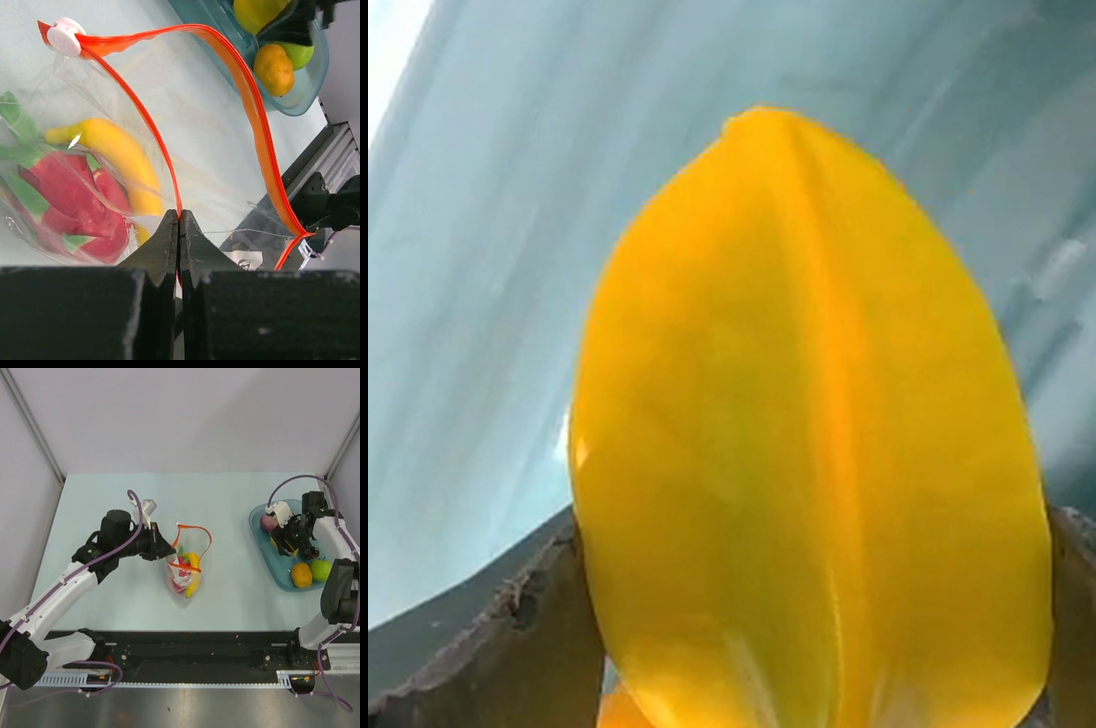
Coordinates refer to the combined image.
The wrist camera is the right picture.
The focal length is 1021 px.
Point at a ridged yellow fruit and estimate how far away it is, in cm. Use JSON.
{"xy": [808, 456], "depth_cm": 11.0}
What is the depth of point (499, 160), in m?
0.204
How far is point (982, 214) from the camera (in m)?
0.213
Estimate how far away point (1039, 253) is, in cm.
21.7
